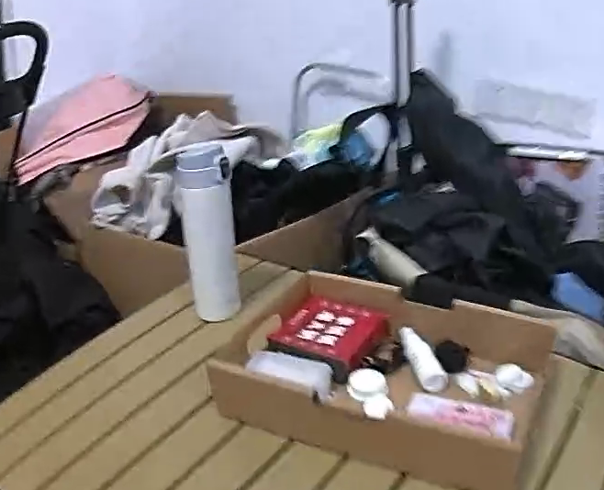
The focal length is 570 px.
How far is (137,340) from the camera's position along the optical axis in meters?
0.716

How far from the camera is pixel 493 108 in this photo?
3.753 ft

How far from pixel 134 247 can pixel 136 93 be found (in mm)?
715

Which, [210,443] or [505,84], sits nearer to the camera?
[210,443]

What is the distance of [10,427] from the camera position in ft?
1.899

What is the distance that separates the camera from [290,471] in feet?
1.616

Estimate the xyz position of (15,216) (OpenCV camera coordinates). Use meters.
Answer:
(-0.581, -0.089, 1.044)

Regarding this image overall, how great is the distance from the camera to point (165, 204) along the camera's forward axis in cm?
104.7

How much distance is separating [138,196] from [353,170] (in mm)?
409

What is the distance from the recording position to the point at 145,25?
67.26 inches

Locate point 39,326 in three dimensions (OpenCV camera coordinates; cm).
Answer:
(-48.1, 11.9, 94.8)

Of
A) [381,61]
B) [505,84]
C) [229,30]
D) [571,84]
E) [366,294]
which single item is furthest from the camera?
[229,30]

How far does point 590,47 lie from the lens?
38.24 inches

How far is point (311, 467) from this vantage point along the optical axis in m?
0.493

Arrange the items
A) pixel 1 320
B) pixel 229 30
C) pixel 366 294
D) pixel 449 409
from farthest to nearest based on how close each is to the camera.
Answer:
pixel 229 30, pixel 1 320, pixel 366 294, pixel 449 409

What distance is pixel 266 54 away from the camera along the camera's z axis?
1468 mm

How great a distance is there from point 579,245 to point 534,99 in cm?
36.7

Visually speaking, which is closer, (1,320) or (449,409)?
(449,409)

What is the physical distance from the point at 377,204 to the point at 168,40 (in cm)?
110.1

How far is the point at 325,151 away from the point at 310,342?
53.8 centimetres

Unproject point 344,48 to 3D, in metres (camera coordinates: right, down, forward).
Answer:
(0.084, -0.482, 1.319)

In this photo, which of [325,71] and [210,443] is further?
[325,71]

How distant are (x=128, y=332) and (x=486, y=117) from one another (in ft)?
2.769
